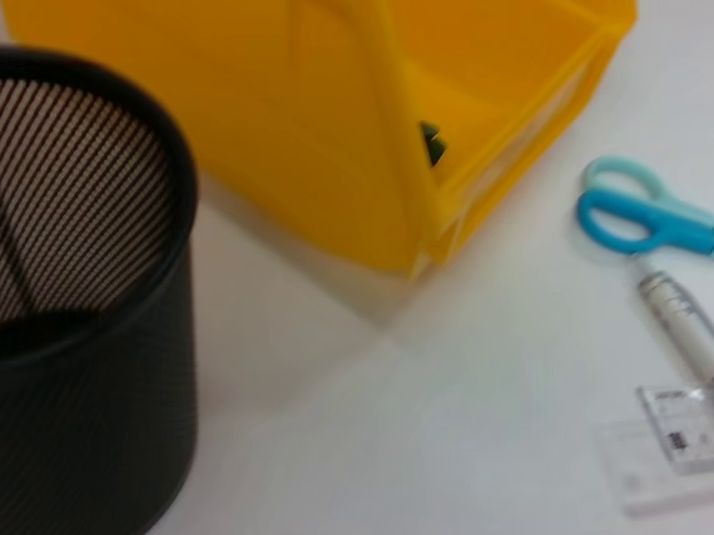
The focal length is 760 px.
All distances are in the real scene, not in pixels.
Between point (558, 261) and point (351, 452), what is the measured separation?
11.6 cm

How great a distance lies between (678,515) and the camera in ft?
0.786

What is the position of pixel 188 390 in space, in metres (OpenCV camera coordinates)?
(-0.042, 0.031, 0.192)

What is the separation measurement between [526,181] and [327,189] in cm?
10.8

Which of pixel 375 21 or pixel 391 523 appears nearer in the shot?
pixel 375 21

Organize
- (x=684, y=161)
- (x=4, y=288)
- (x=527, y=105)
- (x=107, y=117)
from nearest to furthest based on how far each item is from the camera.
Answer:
(x=107, y=117) → (x=4, y=288) → (x=527, y=105) → (x=684, y=161)

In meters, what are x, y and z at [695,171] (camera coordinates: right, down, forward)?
(0.148, -0.042, 0.339)

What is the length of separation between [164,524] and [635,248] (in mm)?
199

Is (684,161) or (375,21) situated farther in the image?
(684,161)

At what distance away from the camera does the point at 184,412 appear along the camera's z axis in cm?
19.5

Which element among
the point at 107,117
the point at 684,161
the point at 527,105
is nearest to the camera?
the point at 107,117

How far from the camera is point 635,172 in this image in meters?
0.326

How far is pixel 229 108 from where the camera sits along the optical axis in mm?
252

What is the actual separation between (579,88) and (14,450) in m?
0.233

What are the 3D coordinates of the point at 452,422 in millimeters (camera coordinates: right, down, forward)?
(31, 50, 248)

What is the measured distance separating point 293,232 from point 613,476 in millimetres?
137

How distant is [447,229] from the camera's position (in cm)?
23.3

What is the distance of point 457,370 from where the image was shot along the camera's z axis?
260mm

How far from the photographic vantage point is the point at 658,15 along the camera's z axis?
0.410 metres

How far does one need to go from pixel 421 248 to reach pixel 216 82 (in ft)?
0.282

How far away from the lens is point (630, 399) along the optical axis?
26.3cm

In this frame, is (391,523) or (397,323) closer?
(391,523)

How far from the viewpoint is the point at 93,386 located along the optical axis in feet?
0.468
